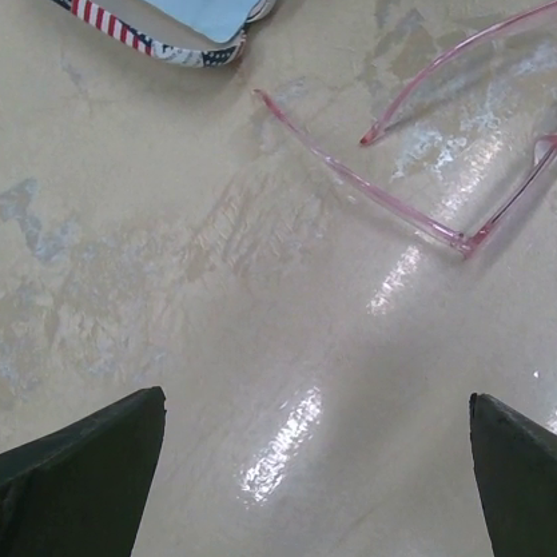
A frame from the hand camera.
### How far apart sideways are the gripper tips and the light blue cloth at pixel (218, 16), and in what direction? Answer in cm. A rough figure will do.
Left: 6 cm

### Along the gripper's forward direction, how far do the fingertips have left to the light blue cloth at pixel (218, 16)? Answer in cm. A rough figure will do.
Approximately 23 cm

